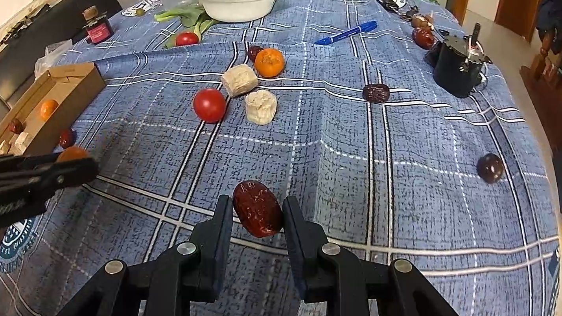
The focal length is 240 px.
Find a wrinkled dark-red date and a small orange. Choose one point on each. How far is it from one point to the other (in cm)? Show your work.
Wrinkled dark-red date: at (257, 208), depth ≈ 11.3 cm
Small orange: at (270, 60), depth ≈ 24.3 cm
Difference across the image ≈ 11.7 cm
Depth difference = 24.3 − 11.3 = 13.0 cm
Total distance = √(difference across the image² + depth difference²) = √(11.7² + 13.0²) = 17.5 cm
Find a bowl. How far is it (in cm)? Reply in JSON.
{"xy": [229, 9], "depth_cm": 32.9}
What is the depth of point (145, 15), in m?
0.495
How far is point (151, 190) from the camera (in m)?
0.182
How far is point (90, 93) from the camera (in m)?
0.278
